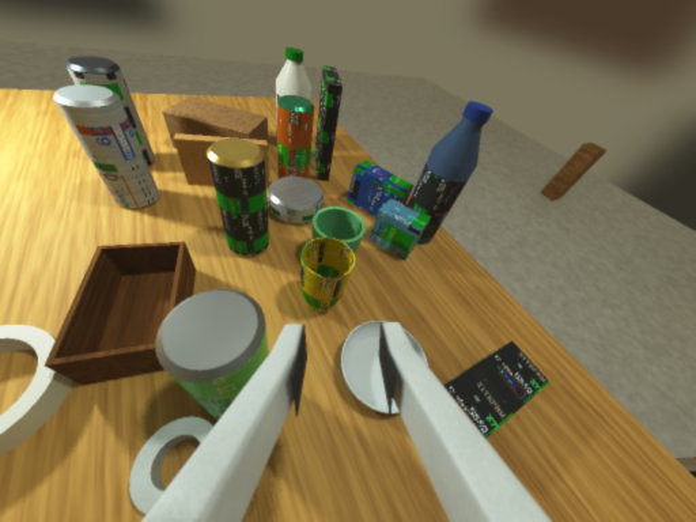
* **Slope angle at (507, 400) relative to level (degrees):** 0 degrees
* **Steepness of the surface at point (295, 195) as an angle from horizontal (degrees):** 0 degrees
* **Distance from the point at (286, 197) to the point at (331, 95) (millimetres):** 167 millimeters
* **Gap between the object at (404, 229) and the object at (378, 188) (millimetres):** 8 millimeters
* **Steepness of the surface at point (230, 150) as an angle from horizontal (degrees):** 0 degrees
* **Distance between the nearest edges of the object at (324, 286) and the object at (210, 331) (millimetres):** 74 millimeters
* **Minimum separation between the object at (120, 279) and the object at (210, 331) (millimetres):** 34 millimeters
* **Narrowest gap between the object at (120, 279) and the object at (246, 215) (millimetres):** 46 millimeters
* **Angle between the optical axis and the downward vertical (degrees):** 42 degrees
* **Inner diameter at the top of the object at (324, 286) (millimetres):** 52 millimeters
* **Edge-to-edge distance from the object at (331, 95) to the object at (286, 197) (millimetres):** 55 millimeters
